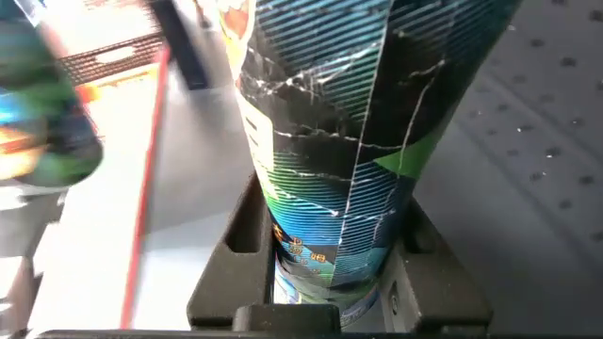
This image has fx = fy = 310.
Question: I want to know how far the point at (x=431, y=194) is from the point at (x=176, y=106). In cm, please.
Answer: 28.8 cm.

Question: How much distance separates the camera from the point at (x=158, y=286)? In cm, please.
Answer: 21.5 cm.

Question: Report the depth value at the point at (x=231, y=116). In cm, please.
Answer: 33.2 cm.

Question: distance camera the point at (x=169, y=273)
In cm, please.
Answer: 22.0 cm.

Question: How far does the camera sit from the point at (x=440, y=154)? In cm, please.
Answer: 25.8 cm.

